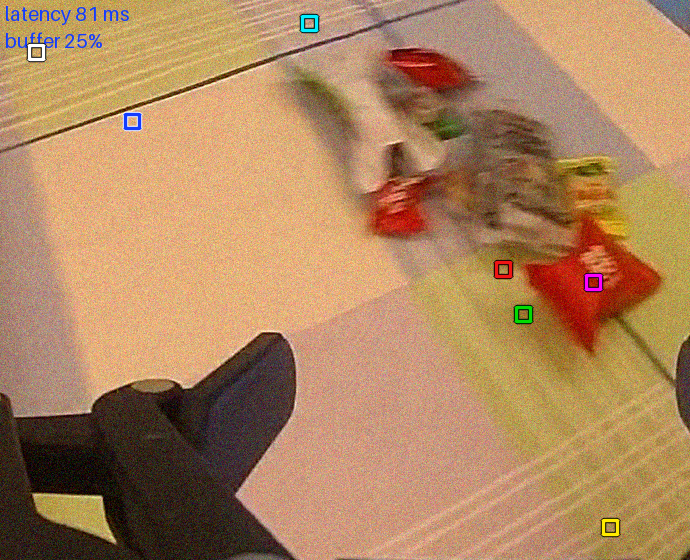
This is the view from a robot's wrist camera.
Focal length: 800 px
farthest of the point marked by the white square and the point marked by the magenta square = the point marked by the white square
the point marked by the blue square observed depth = 422mm
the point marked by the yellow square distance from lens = 280mm
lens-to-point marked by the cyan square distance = 470mm
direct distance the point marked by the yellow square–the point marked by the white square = 414mm
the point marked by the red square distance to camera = 357mm
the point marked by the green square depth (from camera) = 342mm
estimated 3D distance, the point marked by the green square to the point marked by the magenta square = 37mm
